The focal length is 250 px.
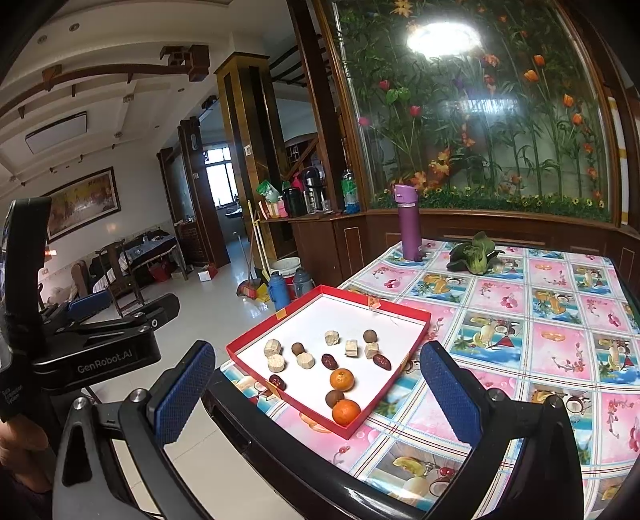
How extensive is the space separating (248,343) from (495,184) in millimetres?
1429

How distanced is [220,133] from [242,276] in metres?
3.544

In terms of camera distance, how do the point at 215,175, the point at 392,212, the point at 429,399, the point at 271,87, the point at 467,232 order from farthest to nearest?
the point at 215,175 → the point at 271,87 → the point at 392,212 → the point at 467,232 → the point at 429,399

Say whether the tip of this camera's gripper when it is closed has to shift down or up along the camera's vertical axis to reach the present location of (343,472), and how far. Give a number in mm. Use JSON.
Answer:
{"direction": "down", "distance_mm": 170}

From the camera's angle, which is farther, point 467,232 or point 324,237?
point 324,237

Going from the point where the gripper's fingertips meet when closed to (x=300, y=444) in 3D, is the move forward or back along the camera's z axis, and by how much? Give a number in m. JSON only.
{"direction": "forward", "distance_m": 0.102}

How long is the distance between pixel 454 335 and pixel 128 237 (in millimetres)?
5095

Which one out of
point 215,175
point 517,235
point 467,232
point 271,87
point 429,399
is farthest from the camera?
point 215,175

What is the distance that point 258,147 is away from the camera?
197.3 centimetres

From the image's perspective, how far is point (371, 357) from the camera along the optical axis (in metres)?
0.341

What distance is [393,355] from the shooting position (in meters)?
0.341

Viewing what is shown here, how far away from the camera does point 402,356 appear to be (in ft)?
1.106

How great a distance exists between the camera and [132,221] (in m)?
3.677

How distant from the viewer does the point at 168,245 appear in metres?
3.109

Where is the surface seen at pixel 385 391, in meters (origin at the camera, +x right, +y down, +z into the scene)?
(0.084, 0.150, 0.272)

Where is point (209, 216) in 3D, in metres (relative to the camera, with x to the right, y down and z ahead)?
(-1.615, -0.815, 3.389)

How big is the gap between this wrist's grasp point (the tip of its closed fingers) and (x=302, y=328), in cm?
32.5

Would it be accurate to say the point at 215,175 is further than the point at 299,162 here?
Yes

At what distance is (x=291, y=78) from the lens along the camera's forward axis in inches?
120.90

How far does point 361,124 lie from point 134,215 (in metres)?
4.447

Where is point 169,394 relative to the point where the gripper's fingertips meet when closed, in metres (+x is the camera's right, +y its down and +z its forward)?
(-0.052, 0.006, -0.063)

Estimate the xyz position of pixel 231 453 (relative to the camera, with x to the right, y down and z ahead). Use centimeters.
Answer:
(-39.3, 84.0, 84.9)

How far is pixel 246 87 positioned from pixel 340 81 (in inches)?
40.84

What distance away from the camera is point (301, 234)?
1.861 metres

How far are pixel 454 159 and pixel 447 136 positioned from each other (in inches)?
5.40

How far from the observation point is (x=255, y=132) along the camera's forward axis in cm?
192.1

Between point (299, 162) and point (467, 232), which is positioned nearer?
point (467, 232)
